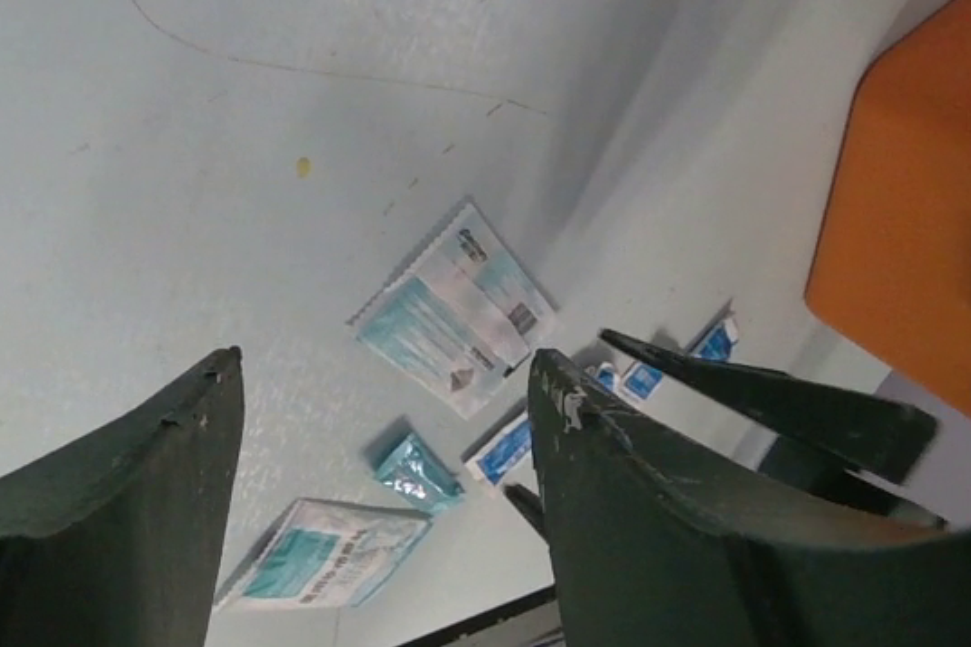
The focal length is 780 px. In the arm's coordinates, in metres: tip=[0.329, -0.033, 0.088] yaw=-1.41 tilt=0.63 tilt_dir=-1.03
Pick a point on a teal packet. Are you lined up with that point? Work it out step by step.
Teal packet: pixel (411, 474)
Spot straight below the gripper: (213, 187)
Offset right in the image ~ 0.066 m
Offset up in the image ~ -0.168 m
Image right, in the arm's axes = (cos(yaw), sin(yaw)) = (cos(-1.41), sin(-1.41)) = (0.160, -0.987)
Image up, in the arm's axes = (-sin(yaw), cos(yaw)) = (0.987, 0.160)
Move = offset right * image right + offset up * image up = 0.066 * (0.160, -0.987) + (-0.168) * (0.987, 0.160) = (-0.155, -0.092) m
Target = tip + move = (0.329, -0.033) + (-0.155, -0.092) = (0.174, -0.125) m
Distance to move = sqrt((-0.155)**2 + (-0.092)**2) = 0.180 m
Lined up (within 0.02 m)? 0.180 >= 0.02, so no
